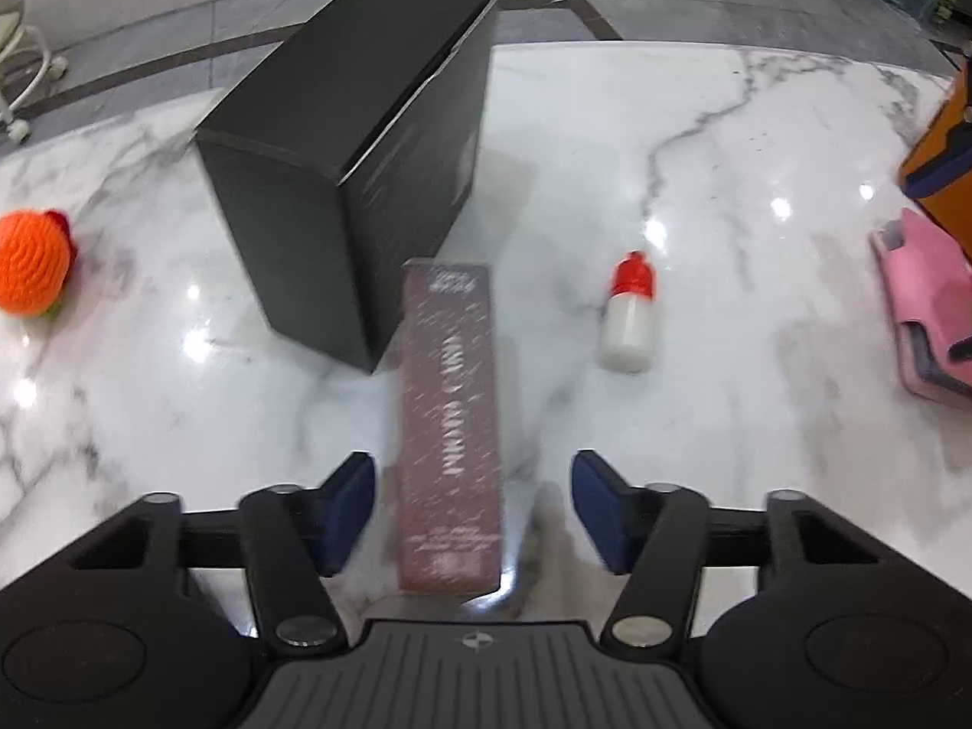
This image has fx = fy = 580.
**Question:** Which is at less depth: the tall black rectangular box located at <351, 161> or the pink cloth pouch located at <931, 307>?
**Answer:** tall black rectangular box

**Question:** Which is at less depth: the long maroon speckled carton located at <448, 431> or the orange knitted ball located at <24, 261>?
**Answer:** long maroon speckled carton

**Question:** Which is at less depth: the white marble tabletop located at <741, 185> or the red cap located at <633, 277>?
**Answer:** red cap

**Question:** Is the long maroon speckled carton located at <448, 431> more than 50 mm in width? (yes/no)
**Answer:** no

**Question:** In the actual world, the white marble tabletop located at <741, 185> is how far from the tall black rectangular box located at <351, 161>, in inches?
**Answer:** 9

